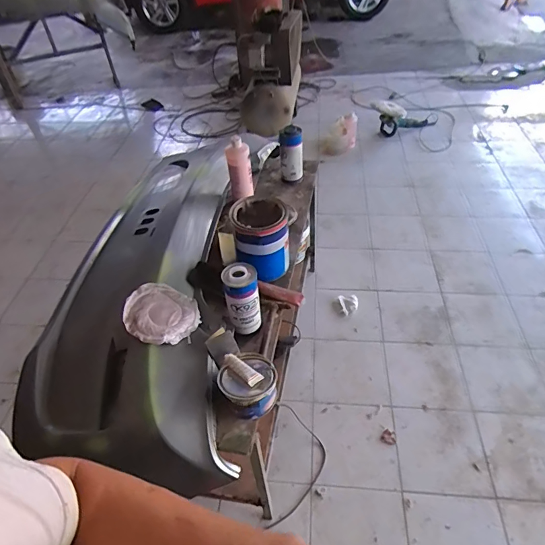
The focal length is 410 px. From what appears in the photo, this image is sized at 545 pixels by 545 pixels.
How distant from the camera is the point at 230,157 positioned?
1.343 meters

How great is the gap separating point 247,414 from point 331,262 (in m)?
1.278

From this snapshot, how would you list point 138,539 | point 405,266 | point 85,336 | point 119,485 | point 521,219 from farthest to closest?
point 521,219
point 405,266
point 85,336
point 119,485
point 138,539

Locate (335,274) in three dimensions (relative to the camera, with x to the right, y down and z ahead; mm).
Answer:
(310, 12, 2025)

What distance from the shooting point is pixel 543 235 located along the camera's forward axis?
2160 mm

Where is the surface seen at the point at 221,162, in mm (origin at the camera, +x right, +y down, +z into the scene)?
(-196, -418, 1563)

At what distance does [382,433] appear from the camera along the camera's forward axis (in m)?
1.482

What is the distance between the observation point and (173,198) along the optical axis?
1402mm

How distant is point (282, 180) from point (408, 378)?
919mm

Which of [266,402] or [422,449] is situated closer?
[266,402]

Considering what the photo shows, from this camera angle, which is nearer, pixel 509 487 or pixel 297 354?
pixel 509 487

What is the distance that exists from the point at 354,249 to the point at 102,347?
1472mm

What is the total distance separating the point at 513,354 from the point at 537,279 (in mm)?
490

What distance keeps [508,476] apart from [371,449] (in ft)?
1.460

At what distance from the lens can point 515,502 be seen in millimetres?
1314

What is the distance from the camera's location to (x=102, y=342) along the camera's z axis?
1015 millimetres

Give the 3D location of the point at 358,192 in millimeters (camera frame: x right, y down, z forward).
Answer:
(523, -483, 2488)

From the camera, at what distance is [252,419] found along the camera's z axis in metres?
0.928

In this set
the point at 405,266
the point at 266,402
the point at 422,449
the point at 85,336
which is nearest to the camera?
the point at 266,402

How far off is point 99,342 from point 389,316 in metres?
1.247

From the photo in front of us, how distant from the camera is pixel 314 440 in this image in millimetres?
1472

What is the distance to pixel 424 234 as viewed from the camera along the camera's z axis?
85.57 inches

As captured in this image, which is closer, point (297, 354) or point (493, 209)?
point (297, 354)
